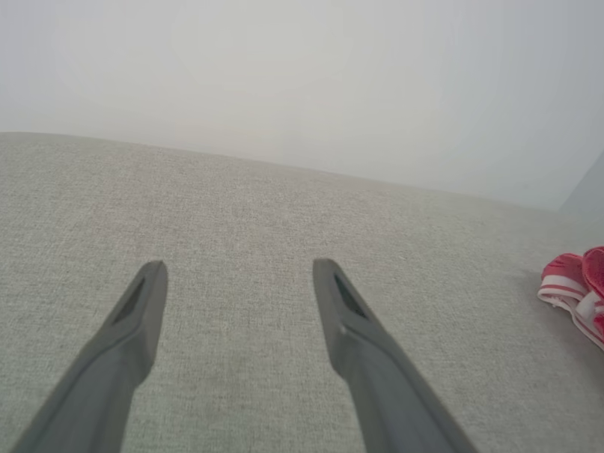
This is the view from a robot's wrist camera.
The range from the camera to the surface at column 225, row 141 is 61 centimetres.
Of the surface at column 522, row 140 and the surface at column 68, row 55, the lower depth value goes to the surface at column 68, row 55.
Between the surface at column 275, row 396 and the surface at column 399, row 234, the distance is 20 centimetres.
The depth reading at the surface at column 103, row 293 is 20 centimetres.
